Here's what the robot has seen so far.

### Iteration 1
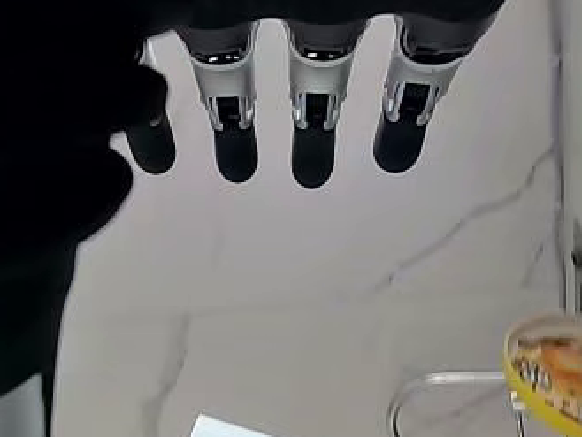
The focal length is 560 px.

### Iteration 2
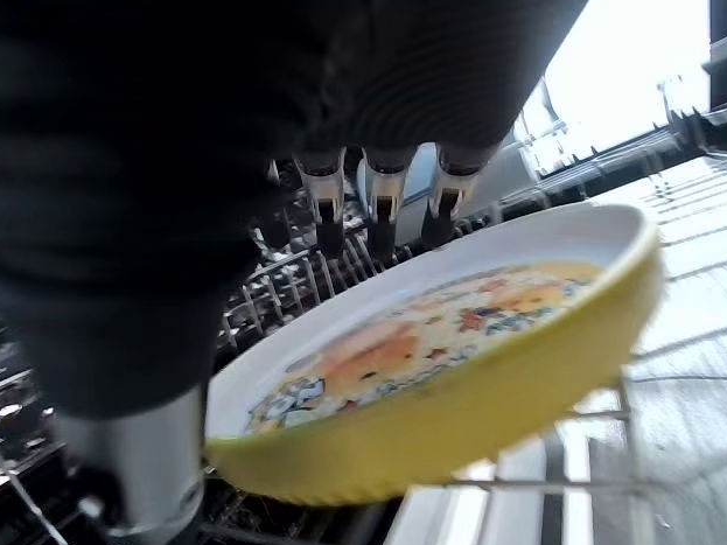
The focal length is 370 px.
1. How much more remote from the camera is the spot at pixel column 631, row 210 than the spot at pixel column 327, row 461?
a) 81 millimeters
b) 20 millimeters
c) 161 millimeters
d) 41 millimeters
a
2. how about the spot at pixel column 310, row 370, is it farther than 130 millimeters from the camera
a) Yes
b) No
a
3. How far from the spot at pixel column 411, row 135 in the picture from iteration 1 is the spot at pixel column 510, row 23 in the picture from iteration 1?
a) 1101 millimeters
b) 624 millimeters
b
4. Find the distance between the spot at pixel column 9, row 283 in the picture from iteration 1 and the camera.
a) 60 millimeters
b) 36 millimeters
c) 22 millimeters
a
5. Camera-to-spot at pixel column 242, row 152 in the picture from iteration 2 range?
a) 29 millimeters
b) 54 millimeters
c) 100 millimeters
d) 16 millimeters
b
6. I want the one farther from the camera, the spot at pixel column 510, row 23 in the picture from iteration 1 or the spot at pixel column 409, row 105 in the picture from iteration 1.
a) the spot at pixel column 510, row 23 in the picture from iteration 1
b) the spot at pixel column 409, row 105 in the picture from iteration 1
a
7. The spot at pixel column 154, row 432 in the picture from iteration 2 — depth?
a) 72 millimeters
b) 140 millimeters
a
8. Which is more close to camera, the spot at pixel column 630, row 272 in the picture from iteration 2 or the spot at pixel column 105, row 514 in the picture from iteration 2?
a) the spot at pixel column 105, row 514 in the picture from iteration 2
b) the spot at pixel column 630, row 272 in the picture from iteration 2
a
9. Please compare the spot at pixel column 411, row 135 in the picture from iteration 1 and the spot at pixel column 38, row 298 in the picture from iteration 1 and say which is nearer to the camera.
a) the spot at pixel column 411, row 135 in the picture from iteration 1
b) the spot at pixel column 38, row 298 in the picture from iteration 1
b
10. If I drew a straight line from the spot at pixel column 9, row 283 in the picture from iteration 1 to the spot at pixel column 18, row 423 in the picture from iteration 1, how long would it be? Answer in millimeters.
25 millimeters.
